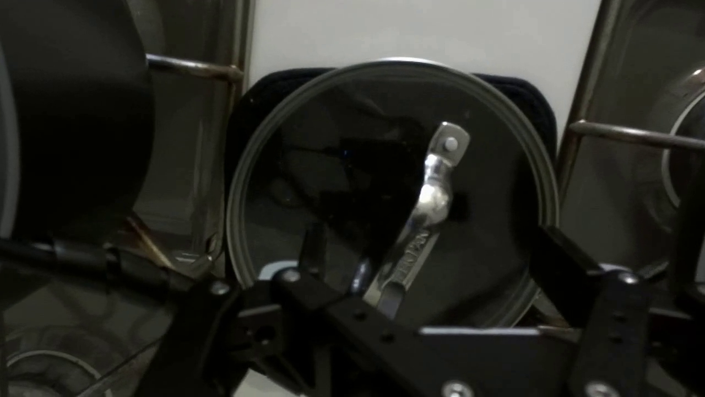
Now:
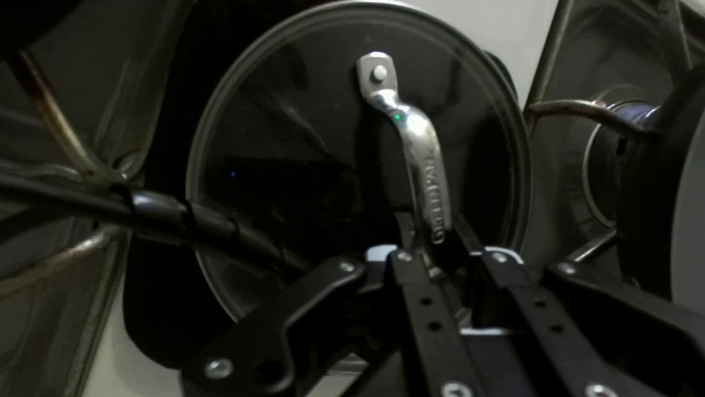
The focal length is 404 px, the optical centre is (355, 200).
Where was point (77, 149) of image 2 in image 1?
[170, 267]
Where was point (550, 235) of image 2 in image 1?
[622, 239]
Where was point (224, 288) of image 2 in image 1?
hidden
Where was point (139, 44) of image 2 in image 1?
[202, 155]
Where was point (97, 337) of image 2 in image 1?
hidden
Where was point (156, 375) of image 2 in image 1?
[263, 380]
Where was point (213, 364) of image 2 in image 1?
on the gripper
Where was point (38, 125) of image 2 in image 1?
[155, 225]
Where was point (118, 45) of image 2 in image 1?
[189, 159]
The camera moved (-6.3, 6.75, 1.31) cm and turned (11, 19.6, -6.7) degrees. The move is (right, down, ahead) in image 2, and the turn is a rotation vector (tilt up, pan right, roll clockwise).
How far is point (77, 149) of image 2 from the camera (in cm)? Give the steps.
Same point in image 1: (170, 267)
Lens distortion: small
Without the rotation = (170, 267) rotated by (-11, -19.6, 6.7) degrees = (-72, 342)
Shift in y = 342 - 149 = 193 px
Pixels from centre = 342 - 200 = 142 px
Depth = (focal length · move down - pixels from centre · move ahead) / shift = (404 · 6.75 - 142 · 1.31) / 193 = (2727 - 186.02) / 193 = 2540.98 / 193 = 13.2 cm
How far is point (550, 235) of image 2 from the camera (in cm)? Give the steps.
Same point in image 1: (622, 239)
Lens distortion: small
Without the rotation = (622, 239) rotated by (-11, -19.6, 6.7) degrees = (452, 329)
Shift in x = 452 - 550 = -98 px
Pixels from centre = 452 - 355 = 97 px
Depth = (focal length · move right - pixels from centre · move ahead) / shift = (404 · (-6.3) - 97 · 1.31) / (-98) = (-2545.2 - 127.07) / (-98) = -2672.27 / (-98) = 27.3 cm
